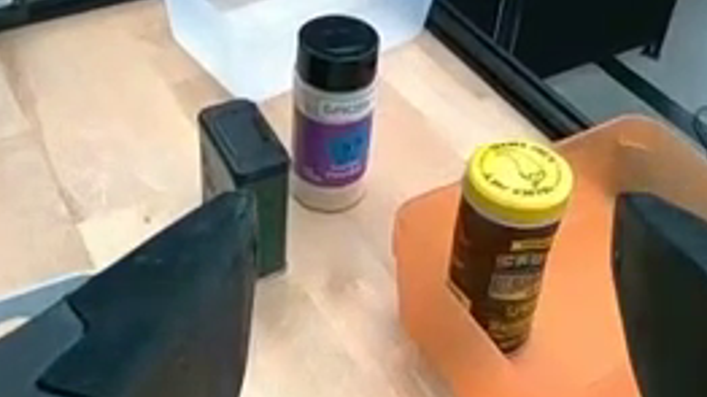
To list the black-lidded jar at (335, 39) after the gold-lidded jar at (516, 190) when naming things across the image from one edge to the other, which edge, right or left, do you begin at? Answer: Right
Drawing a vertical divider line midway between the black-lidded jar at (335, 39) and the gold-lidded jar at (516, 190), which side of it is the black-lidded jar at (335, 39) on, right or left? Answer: Left
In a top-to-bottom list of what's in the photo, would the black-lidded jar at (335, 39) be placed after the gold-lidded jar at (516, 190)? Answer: No
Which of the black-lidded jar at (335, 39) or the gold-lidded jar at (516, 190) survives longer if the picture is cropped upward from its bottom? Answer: The black-lidded jar
